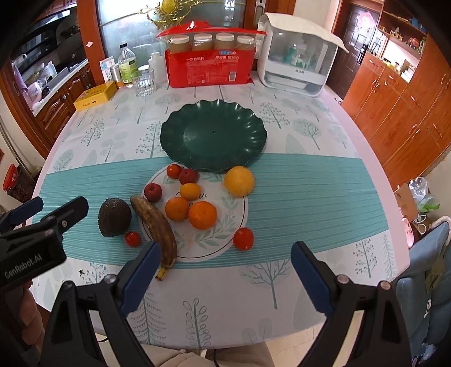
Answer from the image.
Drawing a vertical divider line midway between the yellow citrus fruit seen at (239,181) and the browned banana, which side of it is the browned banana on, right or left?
left
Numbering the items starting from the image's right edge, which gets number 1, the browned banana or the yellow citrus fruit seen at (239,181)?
the yellow citrus fruit
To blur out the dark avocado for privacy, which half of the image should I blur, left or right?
left
